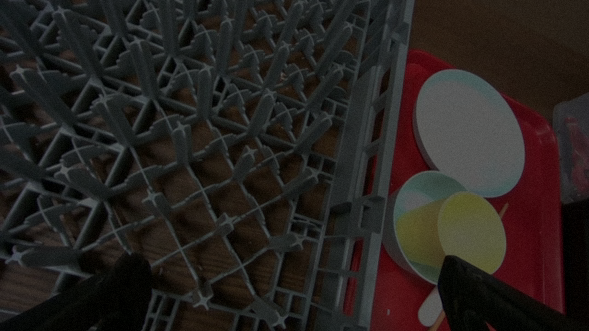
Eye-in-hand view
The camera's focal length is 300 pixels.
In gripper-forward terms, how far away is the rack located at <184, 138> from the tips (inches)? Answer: 5.2 inches
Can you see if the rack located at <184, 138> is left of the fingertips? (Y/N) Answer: Y
